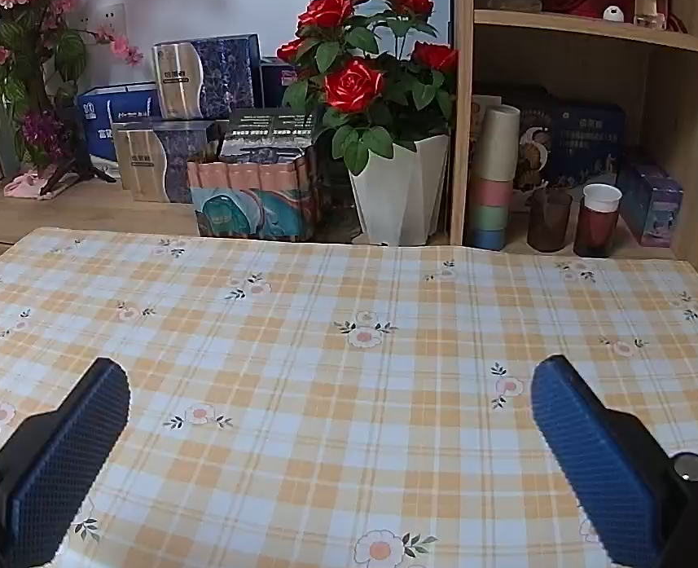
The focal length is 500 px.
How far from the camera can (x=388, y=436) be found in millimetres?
462

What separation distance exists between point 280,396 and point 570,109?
0.75 m

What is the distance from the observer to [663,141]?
31.18 inches

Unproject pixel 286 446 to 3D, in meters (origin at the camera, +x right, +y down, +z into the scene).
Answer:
(-0.057, 0.154, 0.451)

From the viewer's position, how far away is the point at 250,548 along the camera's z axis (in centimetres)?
36.0

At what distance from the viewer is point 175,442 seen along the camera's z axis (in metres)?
0.45

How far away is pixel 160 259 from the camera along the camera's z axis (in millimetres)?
746

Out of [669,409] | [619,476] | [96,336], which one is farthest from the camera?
[96,336]

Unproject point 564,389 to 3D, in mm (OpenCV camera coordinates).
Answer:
(47, 24, 101)

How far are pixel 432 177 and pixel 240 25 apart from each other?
0.58 metres

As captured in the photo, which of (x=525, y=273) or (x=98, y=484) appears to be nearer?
(x=98, y=484)

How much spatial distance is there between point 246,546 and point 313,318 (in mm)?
314

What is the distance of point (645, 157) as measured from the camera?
0.85 metres

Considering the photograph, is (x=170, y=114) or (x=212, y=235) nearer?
(x=212, y=235)

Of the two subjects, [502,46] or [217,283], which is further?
[502,46]

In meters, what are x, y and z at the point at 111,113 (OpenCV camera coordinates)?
(-0.554, -0.384, 1.024)

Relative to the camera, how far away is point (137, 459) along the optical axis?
428 mm

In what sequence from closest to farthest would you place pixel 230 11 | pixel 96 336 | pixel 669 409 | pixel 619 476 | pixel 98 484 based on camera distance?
pixel 619 476 < pixel 98 484 < pixel 669 409 < pixel 96 336 < pixel 230 11

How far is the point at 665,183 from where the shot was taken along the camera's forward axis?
0.75 meters

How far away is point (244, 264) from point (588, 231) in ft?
1.78

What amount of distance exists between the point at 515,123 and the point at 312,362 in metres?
0.44

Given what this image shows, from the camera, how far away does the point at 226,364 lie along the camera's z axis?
54.9 centimetres

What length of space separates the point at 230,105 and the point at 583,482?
3.083 ft
